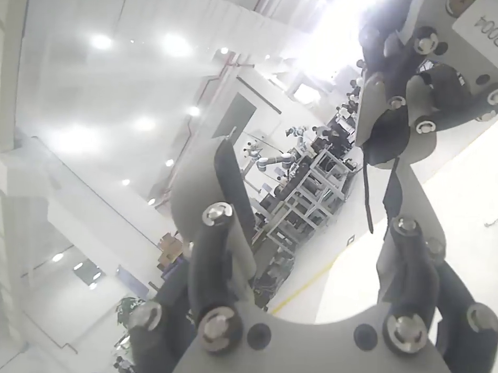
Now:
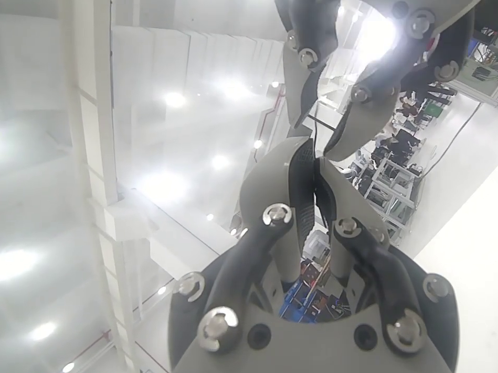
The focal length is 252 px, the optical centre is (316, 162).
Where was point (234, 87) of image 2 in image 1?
[177, 43]
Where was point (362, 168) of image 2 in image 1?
[301, 155]
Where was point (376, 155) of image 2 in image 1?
[317, 145]
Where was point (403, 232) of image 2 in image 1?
[330, 221]
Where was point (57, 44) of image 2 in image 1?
out of view
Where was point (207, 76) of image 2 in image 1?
[146, 23]
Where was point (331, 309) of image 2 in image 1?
hidden
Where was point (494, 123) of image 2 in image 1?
hidden
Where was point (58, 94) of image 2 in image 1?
out of view
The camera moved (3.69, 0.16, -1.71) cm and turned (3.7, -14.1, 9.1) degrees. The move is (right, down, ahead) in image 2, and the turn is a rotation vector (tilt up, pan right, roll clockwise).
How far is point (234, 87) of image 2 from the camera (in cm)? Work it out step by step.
Same point in image 1: (177, 43)
Lens distortion: small
Corrected for the turn = (177, 43) rotated by (-3.7, 14.1, -9.1) degrees = (238, 89)
Parallax in x = 238 - 234 = 4 px, too small to triangulate
Estimated depth ≈ 454.5 cm
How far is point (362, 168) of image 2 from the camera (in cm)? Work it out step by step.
Same point in image 1: (301, 155)
Lens distortion: small
Corrected for the turn = (301, 155) rotated by (-3.7, 14.1, -9.1) degrees = (364, 169)
Parallax in x = 364 - 362 = 2 px, too small to triangulate
Estimated depth ≈ 450.0 cm
